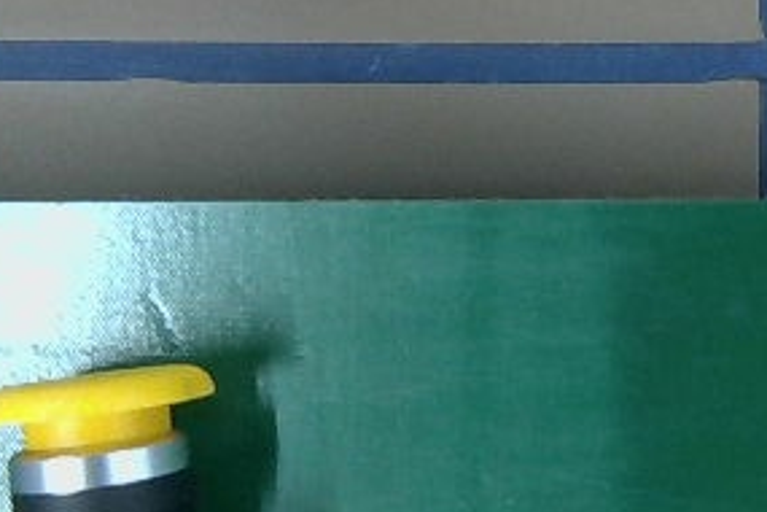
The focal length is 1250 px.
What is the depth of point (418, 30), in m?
0.309
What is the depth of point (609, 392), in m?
0.234
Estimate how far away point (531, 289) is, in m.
0.235
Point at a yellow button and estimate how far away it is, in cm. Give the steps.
Pixel: (117, 408)
Edge pixels: (90, 375), (99, 448)
Apparent size = sqrt((99 - 90)**2 + (448 - 375)**2) = 74 px
Real size ~ 1.3 cm
Distance = focal length * real size / apparent size = 1250 * 1.3 / 74 = 22.0 cm
